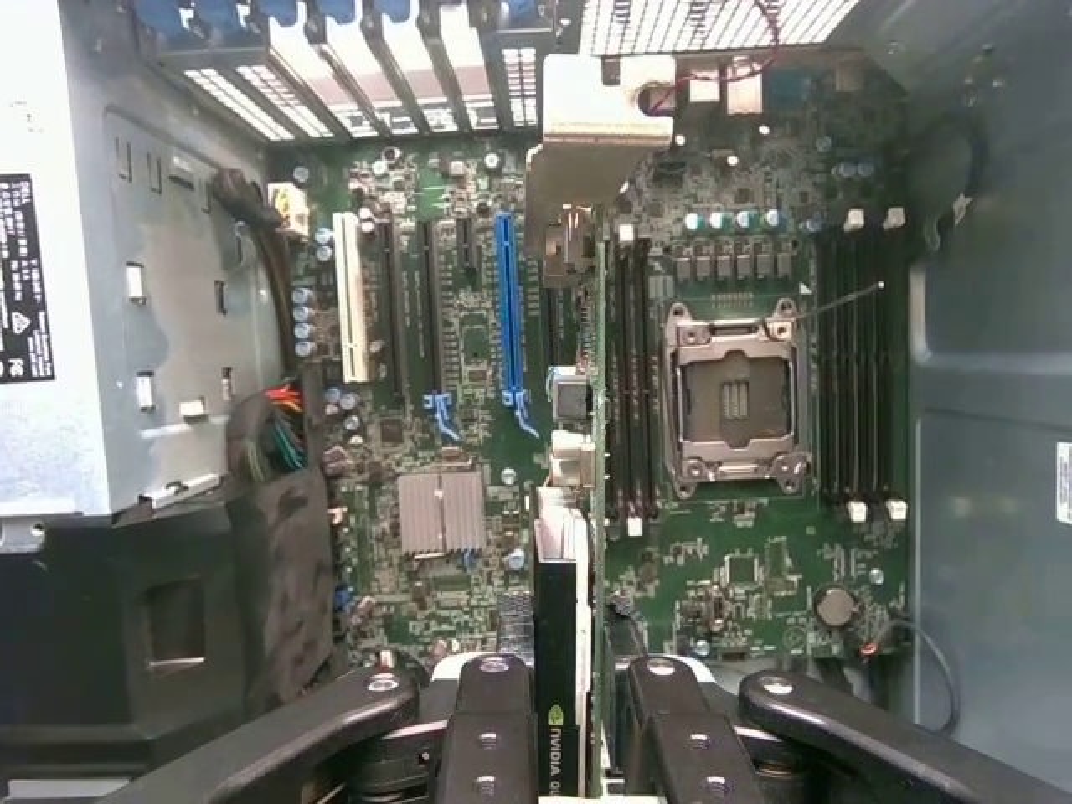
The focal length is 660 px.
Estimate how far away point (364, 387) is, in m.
0.351
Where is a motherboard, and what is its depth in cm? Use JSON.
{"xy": [754, 252], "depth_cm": 34.0}
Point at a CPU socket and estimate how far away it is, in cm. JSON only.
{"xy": [734, 381], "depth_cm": 34.5}
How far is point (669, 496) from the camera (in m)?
0.352
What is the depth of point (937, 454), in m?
0.324
